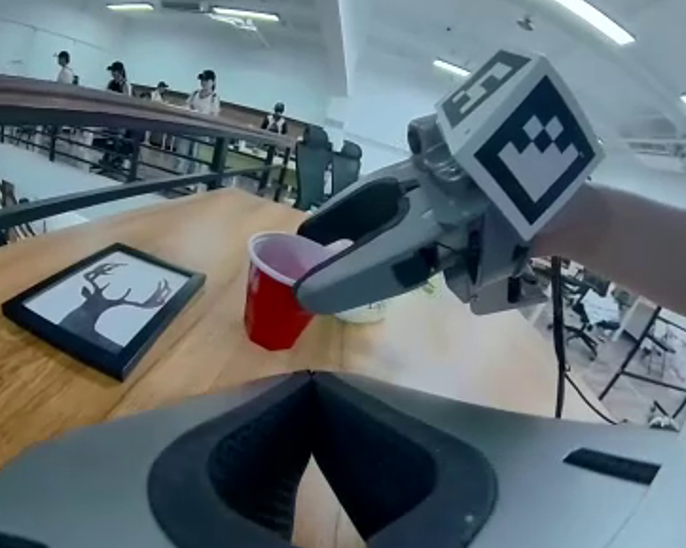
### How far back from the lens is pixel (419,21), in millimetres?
3318 mm

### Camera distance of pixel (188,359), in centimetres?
25.9 cm

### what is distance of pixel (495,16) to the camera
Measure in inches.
103.3 in

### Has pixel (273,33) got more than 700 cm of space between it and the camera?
no

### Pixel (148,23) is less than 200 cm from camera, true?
no

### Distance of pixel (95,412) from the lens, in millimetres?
167 mm

